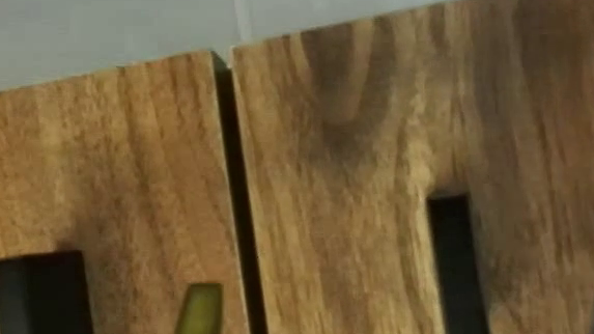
Work out how far the surface at (116, 299) is from the camera's viewpoint. Roughly is fine. Reply in plain English.

About 199mm from the camera.

Is the surface at (468, 290) located more distant from the camera compared to the surface at (80, 54)? (Y/N)

N.

distance from camera to the surface at (248, 276)? Roughly is fine. Reply in plain English.

Close to 195mm.

What's the depth to the surface at (213, 233)? Roughly is fine. Reply in plain English.

193mm from the camera.

What is the depth value of the surface at (355, 214)? Roughly is fine. Reply in plain English.

The camera is 188mm from the surface at (355, 214).

Compute the depth of the surface at (131, 307) in camera coordinates. Roughly is fine. Reply in plain English.

198mm, roughly.

Not the pixel distance, the real one: how far is the surface at (468, 290) from the surface at (355, 214)? Roughly is fine. Reply in plain English.

33mm or so.

